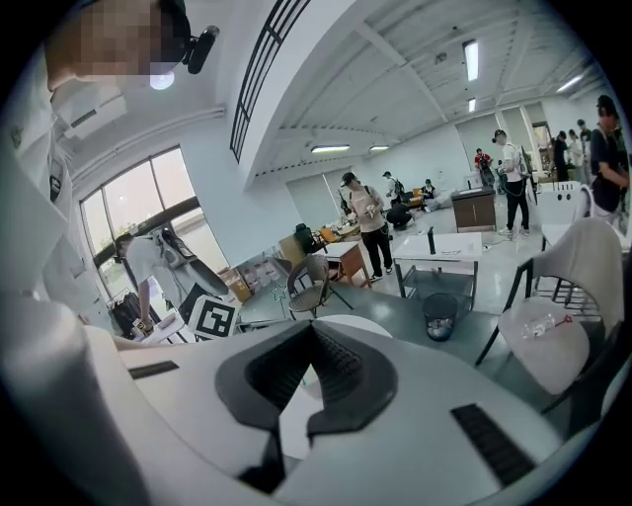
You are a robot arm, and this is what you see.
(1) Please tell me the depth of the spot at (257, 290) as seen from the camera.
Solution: It's about 3456 mm away.
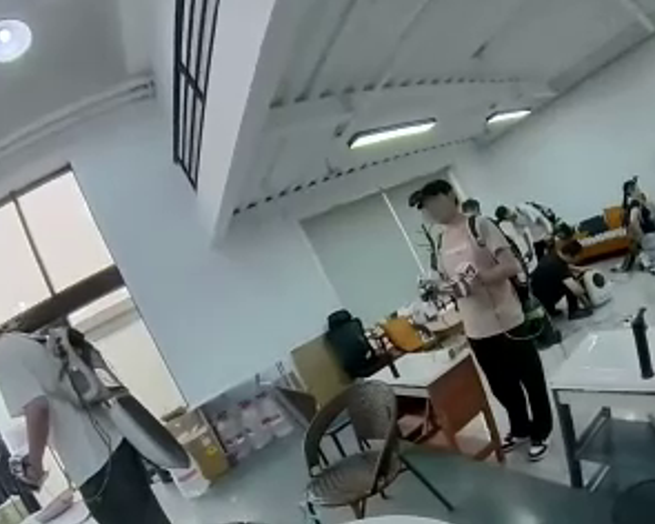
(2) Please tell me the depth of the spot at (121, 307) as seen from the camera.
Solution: It's about 3855 mm away.
